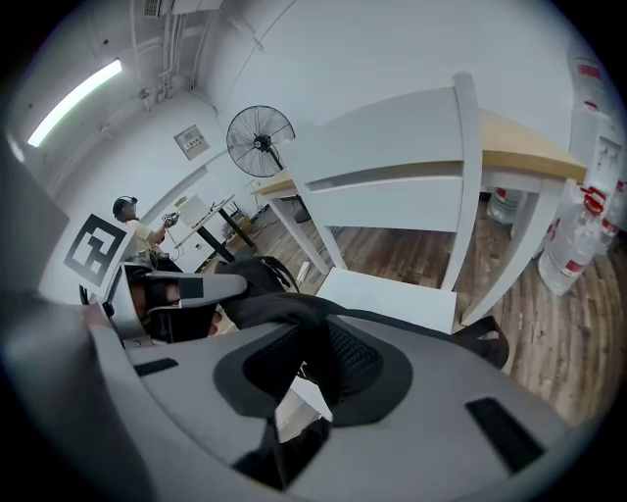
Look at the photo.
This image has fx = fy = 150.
Camera-to-point at x=377, y=236 range? Answer: 46.9 inches.
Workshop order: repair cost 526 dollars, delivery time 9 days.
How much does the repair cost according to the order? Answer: The repair costs 526 dollars.
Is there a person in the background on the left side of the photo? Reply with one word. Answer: Yes
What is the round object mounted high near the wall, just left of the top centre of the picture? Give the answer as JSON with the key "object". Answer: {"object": "fan"}
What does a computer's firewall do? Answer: Filters network traffic
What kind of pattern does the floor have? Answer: Wood-grain planks
